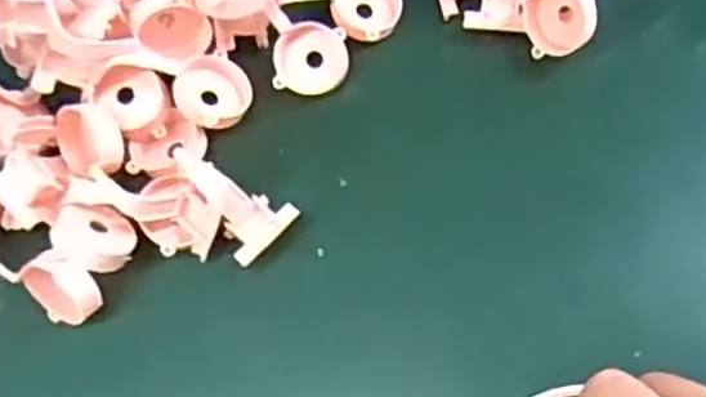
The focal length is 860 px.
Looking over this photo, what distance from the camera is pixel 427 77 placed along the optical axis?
1.213 feet

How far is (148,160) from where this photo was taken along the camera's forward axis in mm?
376

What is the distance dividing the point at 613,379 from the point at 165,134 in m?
0.206

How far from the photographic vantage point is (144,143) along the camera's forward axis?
368mm

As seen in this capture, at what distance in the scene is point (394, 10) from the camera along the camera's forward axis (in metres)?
0.377

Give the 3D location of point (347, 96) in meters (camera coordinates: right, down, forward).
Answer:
(-0.001, -0.043, 0.372)

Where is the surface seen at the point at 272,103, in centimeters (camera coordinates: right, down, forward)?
(-3.2, -3.8, 37.1)

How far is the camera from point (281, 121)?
0.370m

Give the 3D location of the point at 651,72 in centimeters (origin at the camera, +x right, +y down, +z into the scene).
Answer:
(12.4, -5.3, 34.9)

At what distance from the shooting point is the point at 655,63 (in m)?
0.351

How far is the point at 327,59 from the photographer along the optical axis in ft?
1.223

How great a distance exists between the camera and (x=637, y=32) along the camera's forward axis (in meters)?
0.356

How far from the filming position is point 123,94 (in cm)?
36.3
